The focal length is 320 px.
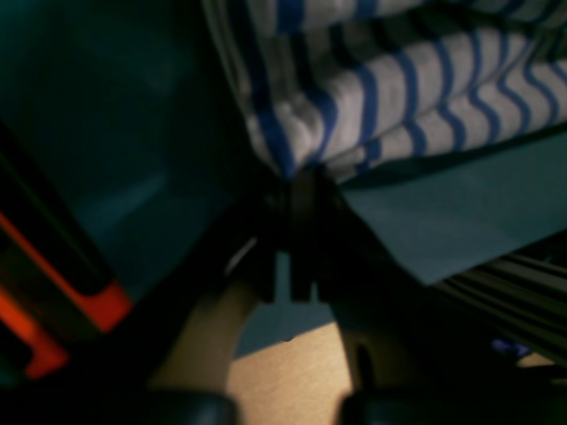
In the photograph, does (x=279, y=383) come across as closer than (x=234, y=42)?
No

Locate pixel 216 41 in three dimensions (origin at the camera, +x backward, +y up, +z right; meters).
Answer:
(-0.099, 0.052, -0.020)

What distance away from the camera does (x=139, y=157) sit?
102 millimetres

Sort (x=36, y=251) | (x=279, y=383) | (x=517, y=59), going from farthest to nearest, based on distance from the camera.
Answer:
(x=279, y=383), (x=517, y=59), (x=36, y=251)

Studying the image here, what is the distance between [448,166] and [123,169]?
13.3cm

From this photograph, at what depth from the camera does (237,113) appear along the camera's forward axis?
10.6 cm

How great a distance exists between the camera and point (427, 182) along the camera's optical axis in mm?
143

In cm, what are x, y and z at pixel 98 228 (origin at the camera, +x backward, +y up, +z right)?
(-10.2, -0.5, -5.7)

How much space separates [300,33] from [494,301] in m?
0.315

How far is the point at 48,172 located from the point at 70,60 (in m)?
0.032

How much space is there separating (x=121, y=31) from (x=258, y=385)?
3.074ft

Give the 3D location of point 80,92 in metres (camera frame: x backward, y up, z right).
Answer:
(-0.093, 0.034, -0.058)

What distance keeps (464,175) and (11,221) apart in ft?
0.562

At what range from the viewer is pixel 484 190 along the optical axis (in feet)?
0.508

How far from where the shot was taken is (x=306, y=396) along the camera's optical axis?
0.918 m

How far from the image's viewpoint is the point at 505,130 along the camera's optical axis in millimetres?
136

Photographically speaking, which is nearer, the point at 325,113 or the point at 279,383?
the point at 325,113

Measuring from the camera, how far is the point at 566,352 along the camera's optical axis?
0.245 m

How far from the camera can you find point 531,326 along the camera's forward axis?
0.883ft

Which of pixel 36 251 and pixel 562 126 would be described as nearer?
pixel 36 251

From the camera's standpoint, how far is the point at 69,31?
0.090 m

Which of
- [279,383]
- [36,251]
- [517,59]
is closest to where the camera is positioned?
[36,251]
